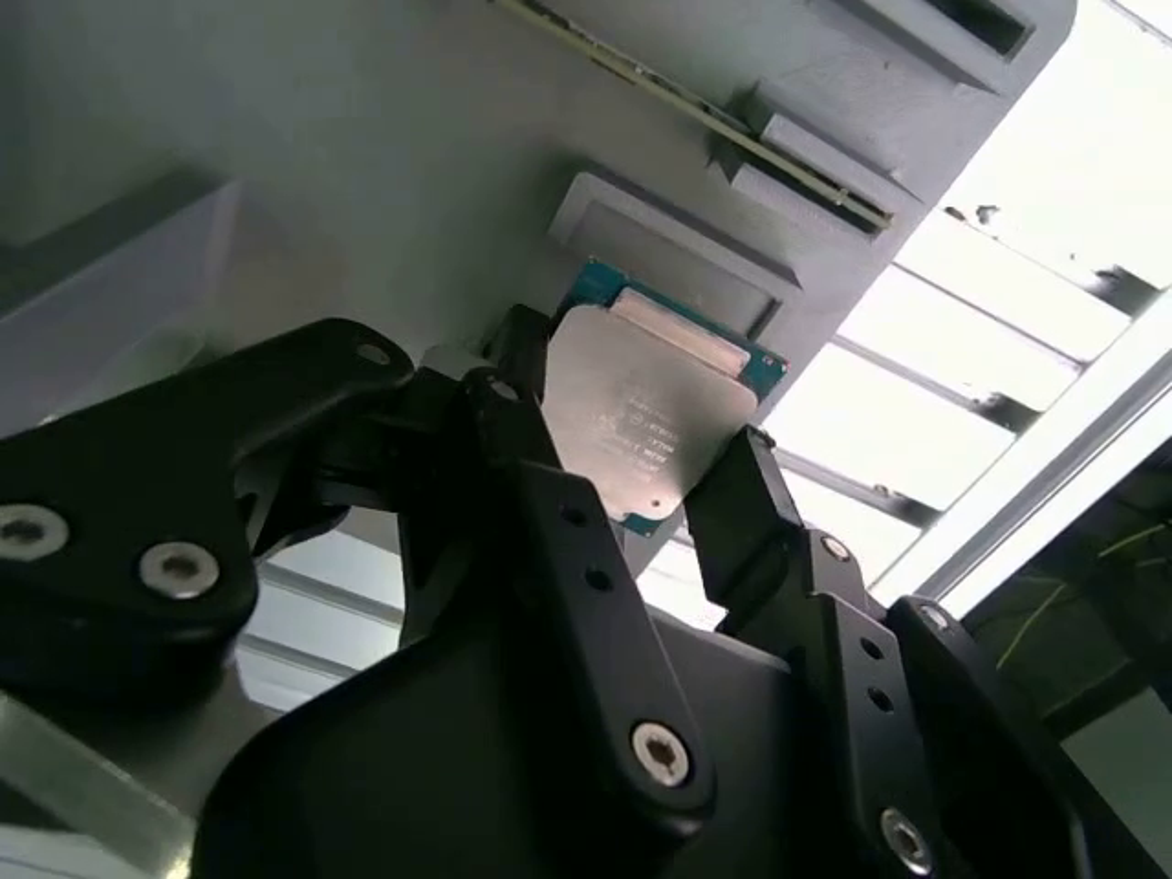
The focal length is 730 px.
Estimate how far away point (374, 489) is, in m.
0.104
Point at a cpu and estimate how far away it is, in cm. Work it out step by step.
Position in the image: (647, 412)
Endpoints: (549, 350), (720, 452)
Size in the image = √((720 - 549)² + (452 - 350)²) = 199 px
True size ≈ 4.1 cm
Depth = focal length × true size / size in the image = 730 × 4.1 / 199 = 15.0 cm
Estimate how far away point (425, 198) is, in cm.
16.6
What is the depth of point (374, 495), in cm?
10.4
